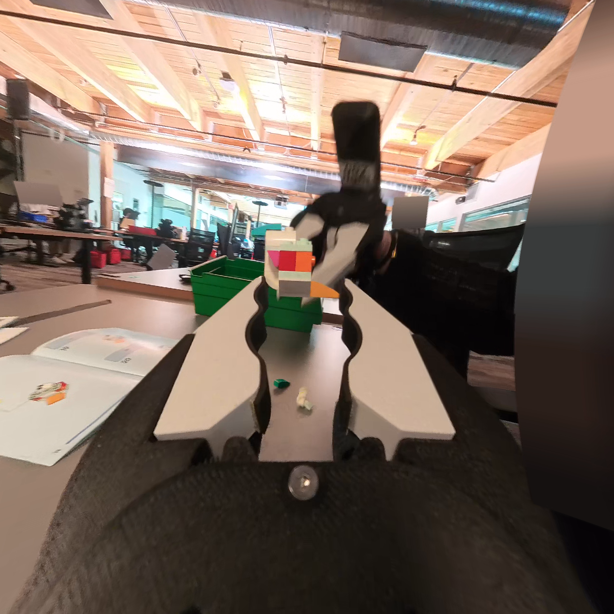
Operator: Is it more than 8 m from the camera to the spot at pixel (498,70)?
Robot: Nope.
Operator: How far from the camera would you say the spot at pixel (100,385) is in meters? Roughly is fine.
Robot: 0.3 m.
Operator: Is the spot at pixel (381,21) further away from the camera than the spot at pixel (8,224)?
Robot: Nope.
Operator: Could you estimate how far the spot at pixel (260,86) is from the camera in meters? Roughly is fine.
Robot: 4.3 m.
